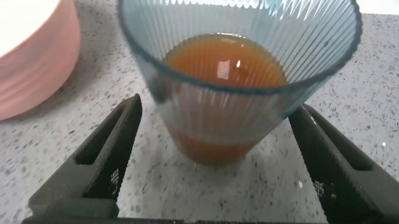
Prompt: Depth to the spot at (x=174, y=61), please. Measure in mm.
Response: Approx. 119mm.

Prompt: Let me know the depth of the spot at (x=228, y=206). Measure in mm.
Response: Approx. 136mm.

Prompt: Looking at this photo, what's the depth of the spot at (x=357, y=53), in mm?
Response: Approx. 208mm.

Prompt: Estimate, in the real 3D scene, the distance from the spot at (x=12, y=48) to the spot at (x=58, y=43). Measure in mm.
Response: Approx. 29mm.

Prompt: what is distance of the spot at (x=58, y=43) to the camera
Measure in mm.
Response: Approx. 129mm.

Prompt: How far away does the spot at (x=12, y=48) sit from the point where this was shot, in mm?
Response: Approx. 103mm.

